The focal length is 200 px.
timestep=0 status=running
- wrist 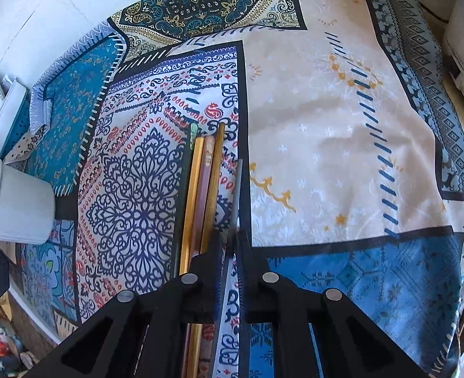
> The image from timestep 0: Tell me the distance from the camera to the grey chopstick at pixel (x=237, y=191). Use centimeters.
About 13.1 centimeters
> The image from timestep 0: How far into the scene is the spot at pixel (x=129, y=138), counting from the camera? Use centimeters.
About 16.5 centimeters
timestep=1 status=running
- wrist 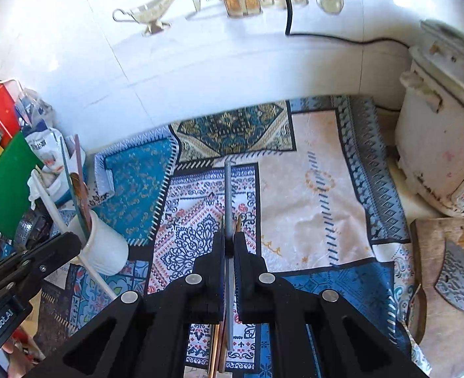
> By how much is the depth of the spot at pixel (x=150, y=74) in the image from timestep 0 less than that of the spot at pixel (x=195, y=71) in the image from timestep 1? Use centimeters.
13.1 centimeters
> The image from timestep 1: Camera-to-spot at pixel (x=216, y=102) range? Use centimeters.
About 36.4 centimeters
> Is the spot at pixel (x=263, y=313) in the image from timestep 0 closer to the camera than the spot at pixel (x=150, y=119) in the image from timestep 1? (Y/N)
Y
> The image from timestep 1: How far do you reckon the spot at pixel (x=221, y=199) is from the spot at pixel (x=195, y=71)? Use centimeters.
About 22.7 centimeters
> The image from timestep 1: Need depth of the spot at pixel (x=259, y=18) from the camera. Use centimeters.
About 22.8 centimeters
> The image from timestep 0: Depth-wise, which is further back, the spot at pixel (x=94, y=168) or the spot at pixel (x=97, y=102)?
The spot at pixel (x=97, y=102)
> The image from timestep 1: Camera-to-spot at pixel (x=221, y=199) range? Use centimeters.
About 33.2 centimeters
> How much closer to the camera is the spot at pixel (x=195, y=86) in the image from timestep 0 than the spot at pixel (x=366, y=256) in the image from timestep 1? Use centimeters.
5.1 centimeters
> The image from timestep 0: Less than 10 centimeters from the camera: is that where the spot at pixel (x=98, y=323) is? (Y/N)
Y
